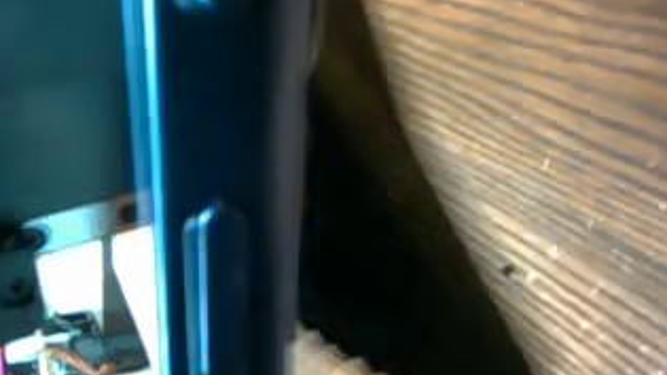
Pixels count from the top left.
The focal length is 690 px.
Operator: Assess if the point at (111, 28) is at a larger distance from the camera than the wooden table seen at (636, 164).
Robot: no
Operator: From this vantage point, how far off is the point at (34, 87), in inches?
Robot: The estimated depth of the point at (34, 87) from the camera is 4 inches.
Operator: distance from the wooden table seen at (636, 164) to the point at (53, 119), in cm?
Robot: The wooden table seen at (636, 164) and the point at (53, 119) are 12 centimetres apart.
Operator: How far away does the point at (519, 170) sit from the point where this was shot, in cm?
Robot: The point at (519, 170) appears at a camera distance of 19 centimetres.
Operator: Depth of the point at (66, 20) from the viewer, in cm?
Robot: The camera is separated from the point at (66, 20) by 10 centimetres.
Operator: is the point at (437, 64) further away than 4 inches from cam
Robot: yes
